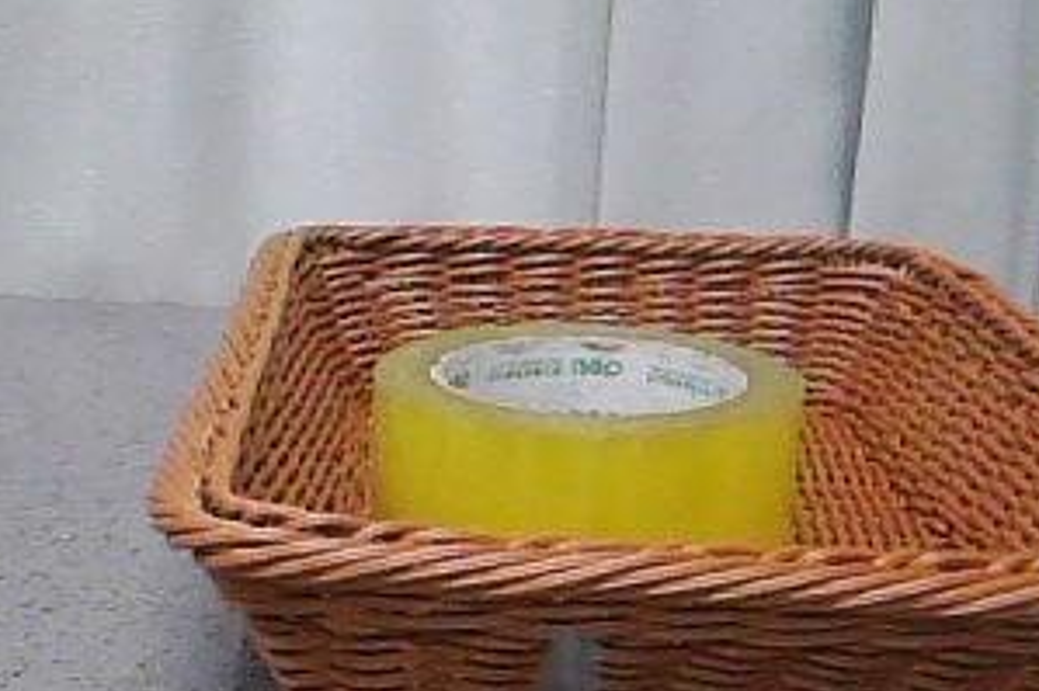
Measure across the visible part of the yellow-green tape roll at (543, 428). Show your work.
Physical size ≈ 10.3 cm
Edge pixels: (377, 418), (797, 443)
Size in pixels = sqrt((797 - 377)^2 + (443 - 418)^2) = 421 px
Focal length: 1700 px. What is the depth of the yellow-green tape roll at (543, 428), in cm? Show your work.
Depth = focal length * physical size / size in pixels = 1700 * 10.3 / 421 = 41.6 cm
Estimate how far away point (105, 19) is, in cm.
74.5
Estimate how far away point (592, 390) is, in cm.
47.6
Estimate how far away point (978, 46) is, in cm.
75.5
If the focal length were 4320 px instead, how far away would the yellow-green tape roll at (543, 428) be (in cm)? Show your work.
Depth = focal length * physical size / size in pixels = 4320 * 10.3 / 421 = 105.7 cm
